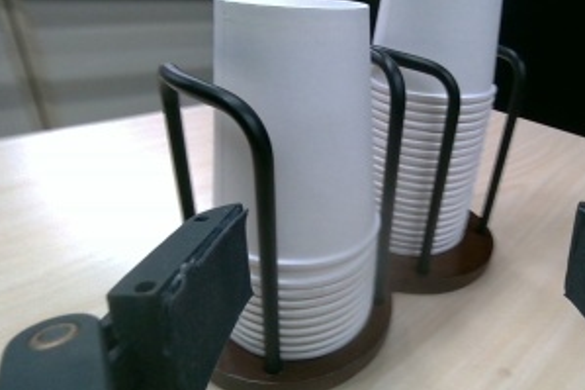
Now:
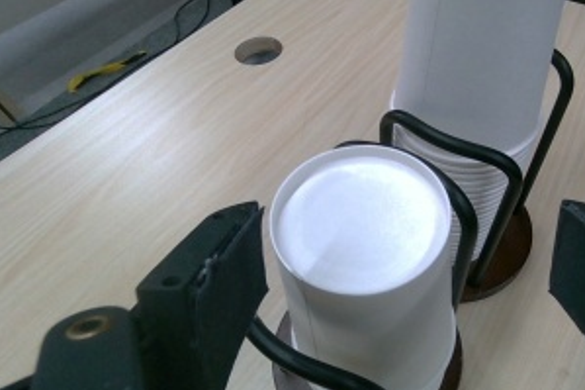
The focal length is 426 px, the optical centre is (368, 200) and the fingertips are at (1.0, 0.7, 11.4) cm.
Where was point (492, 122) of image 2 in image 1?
[444, 55]
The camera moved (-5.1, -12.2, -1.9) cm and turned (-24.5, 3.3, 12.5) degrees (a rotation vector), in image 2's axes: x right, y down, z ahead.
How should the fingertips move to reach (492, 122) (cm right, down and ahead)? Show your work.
Same point in image 1: (444, 55)
Lens distortion: small
Corrected for the turn = (444, 55) rotated by (24.5, -3.3, -12.5) degrees = (371, -214)
Parallax in y = -214 - 122 = -336 px
Pixels from centre = -214 - 200 = -414 px
Depth = (focal length * move down - pixels from centre * move ahead) / parallax = (426 * (-12.2) - (-414) * (-1.9)) / (-336) = (-5197.2 - 786.6) / (-336) = -5983.8 / (-336) = 17.8 cm
Right of the camera = (x - centre x) * depth / focal length = (492 - 368) * 17.8 / 426 = 5.2 cm
Down from the camera = (y - centre y) * depth / focal length = (122 - 200) * 17.8 / 426 = -3.3 cm
From the fingertips = (right, down, depth) - fingertips = (5.2, -3.3, 17.8) - (1.0, 0.7, 11.4) = (4.2, -4.0, 6.4) cm
Is that point where the fingertips would close? no
